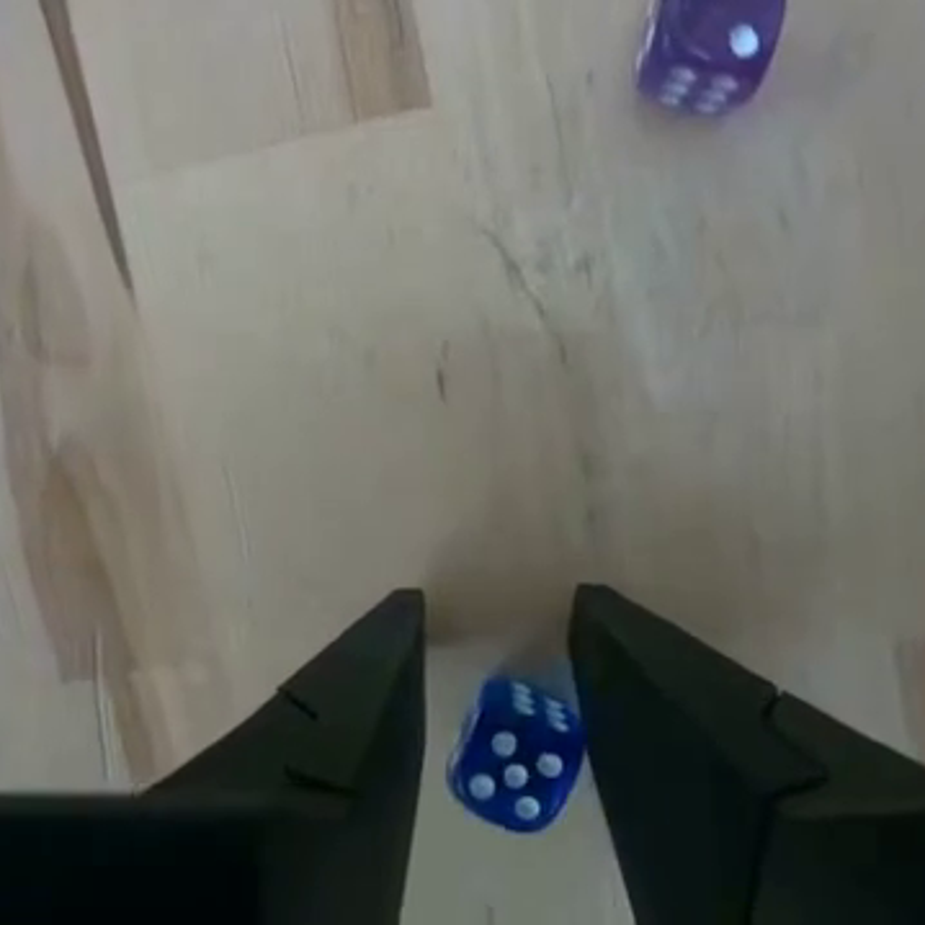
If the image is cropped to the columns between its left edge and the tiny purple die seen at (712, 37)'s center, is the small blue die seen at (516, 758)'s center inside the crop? Yes.
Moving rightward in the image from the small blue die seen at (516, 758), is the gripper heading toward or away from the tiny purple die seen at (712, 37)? Toward.
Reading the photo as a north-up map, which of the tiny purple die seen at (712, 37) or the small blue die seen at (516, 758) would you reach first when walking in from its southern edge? The small blue die.
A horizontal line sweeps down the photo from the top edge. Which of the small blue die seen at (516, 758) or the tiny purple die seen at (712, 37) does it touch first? The tiny purple die.
